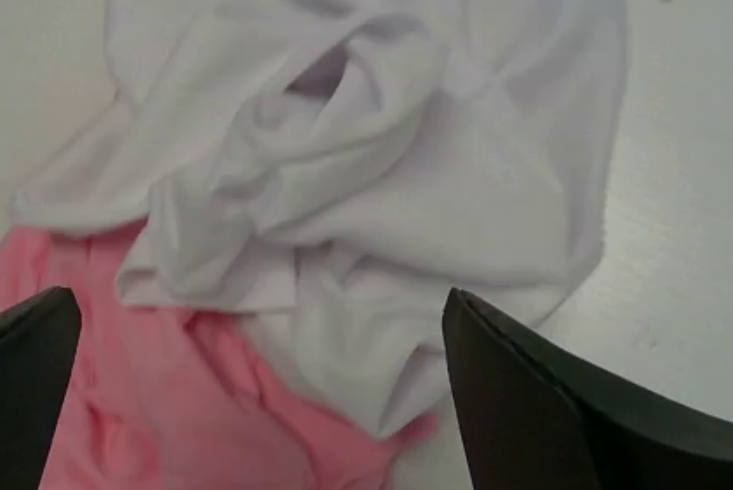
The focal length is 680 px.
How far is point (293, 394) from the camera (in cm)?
28.6
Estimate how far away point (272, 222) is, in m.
0.224
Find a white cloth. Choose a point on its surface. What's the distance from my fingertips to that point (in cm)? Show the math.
Where the fingertips would meet: pixel (258, 306), depth ≈ 14.9 cm
White cloth: pixel (366, 28), depth ≈ 24.8 cm
Forward = object depth − fingertip depth = 24.8 − 14.9 = 9.9 cm
Right of the fingertips ≈ 3.5 cm
Down from the fingertips ≈ -9.0 cm
Total distance = √(forward² + right² + down²) = √(9.9² + 3.5² + (-9.0)²) = 13.8 cm
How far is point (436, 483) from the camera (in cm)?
30.7
